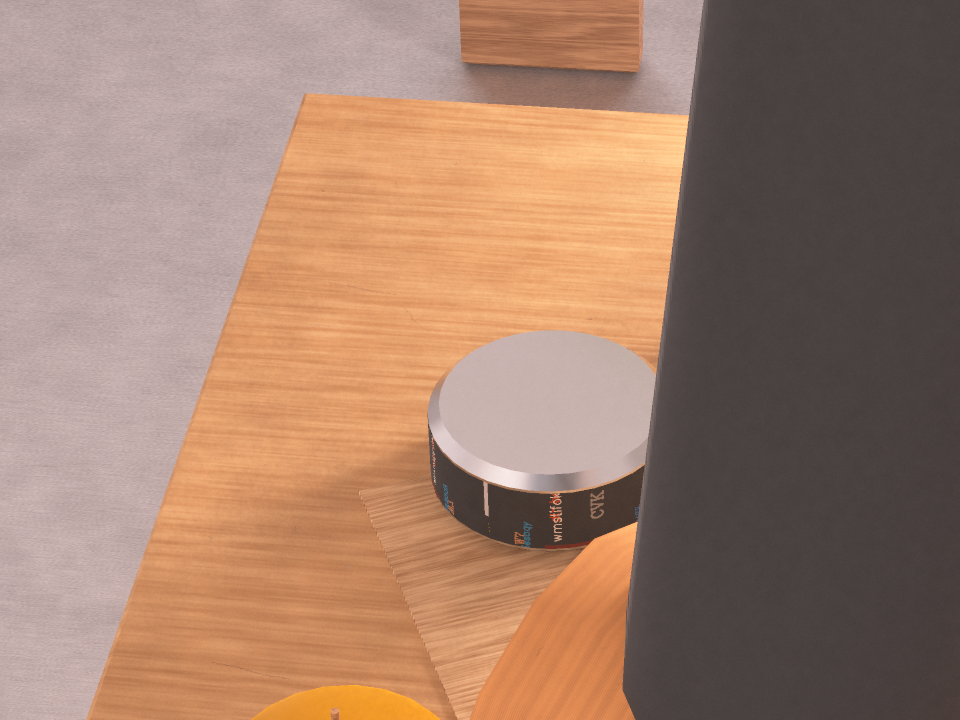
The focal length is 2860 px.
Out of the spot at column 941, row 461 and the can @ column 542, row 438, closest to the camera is the spot at column 941, row 461.
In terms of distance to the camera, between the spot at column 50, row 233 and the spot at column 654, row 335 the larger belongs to the spot at column 50, row 233.
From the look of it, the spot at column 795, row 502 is 559 mm from the camera.
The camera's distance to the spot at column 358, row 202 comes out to 1136 mm.
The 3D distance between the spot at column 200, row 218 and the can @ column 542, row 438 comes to 1293 mm.
